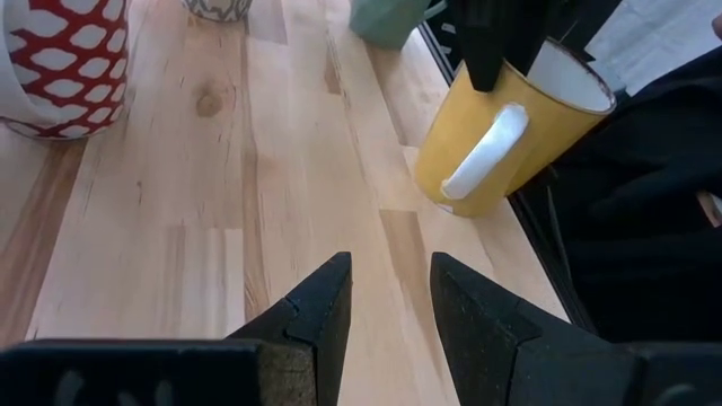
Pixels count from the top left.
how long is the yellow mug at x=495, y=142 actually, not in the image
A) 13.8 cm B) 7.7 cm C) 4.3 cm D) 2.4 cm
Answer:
A)
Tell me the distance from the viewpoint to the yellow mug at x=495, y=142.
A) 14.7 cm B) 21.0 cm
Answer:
B)
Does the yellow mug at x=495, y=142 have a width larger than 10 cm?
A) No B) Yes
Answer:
A)
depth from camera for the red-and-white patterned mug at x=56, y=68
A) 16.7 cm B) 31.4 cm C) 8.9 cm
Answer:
A)
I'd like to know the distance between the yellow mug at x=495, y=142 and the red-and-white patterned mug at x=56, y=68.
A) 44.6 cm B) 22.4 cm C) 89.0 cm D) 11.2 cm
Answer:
B)
